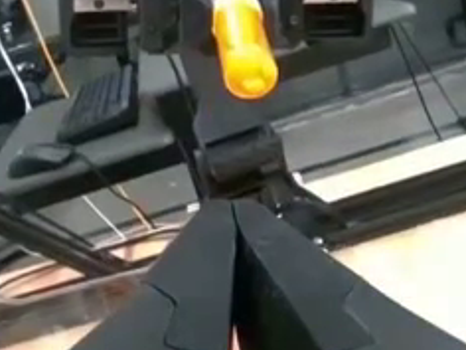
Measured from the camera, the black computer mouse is 105 cm away.
